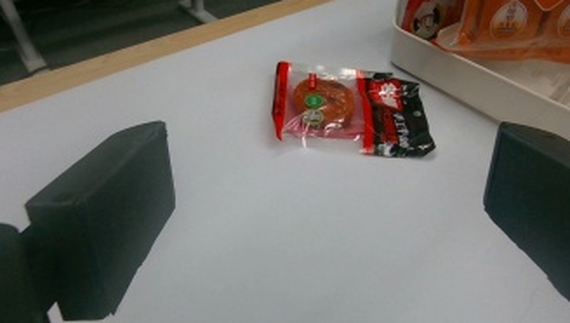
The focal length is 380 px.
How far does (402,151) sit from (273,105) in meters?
0.125

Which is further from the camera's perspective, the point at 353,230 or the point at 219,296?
the point at 353,230

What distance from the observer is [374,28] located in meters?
0.512

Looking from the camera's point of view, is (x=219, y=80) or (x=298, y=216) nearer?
(x=298, y=216)

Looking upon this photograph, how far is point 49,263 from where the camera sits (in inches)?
2.60

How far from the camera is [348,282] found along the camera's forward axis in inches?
9.96

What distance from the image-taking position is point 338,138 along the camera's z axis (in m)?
0.348

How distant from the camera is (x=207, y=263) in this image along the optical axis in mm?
259

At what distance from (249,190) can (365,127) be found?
124 millimetres

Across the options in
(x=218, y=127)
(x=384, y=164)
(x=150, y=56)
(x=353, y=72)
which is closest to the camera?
(x=384, y=164)

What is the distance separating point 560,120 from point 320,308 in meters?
0.269

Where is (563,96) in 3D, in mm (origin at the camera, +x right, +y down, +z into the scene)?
(289, -68, 371)

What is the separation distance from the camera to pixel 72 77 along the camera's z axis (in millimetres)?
418

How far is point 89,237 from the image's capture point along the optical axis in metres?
0.066

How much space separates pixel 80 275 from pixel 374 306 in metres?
0.211

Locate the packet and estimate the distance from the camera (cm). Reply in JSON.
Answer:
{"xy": [346, 108], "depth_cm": 35.5}

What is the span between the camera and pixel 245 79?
41.3cm

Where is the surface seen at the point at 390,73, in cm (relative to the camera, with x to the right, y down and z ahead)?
(11.5, -9.6, 40.5)

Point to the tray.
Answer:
[537, 92]
